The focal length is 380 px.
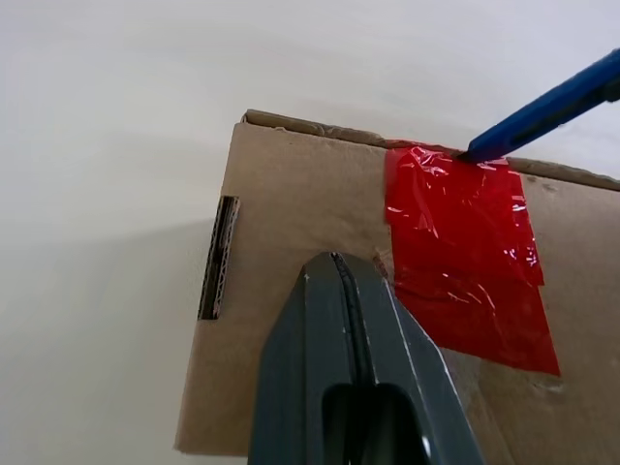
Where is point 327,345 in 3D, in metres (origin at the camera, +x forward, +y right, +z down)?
(0.061, 0.003, 0.018)

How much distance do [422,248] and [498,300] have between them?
0.025 meters

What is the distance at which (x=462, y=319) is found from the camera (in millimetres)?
99

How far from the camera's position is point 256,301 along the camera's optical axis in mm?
93

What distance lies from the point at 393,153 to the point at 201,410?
89 millimetres

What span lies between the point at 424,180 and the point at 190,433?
0.304 feet

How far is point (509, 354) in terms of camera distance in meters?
0.097

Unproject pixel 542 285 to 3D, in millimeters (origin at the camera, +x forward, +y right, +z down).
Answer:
(108, 67, 15)

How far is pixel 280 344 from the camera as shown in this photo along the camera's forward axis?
6.6cm

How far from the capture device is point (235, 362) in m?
0.086

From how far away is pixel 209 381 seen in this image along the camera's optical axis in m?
0.083

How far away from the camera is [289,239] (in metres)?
0.101

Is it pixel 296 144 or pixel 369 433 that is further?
pixel 296 144

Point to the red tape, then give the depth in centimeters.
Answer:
[466,262], 10.7 centimeters

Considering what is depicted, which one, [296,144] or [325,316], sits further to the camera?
[296,144]

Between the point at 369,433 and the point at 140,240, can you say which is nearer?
the point at 369,433

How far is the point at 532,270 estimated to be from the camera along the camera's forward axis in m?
0.110

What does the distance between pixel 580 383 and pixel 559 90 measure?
0.077 meters
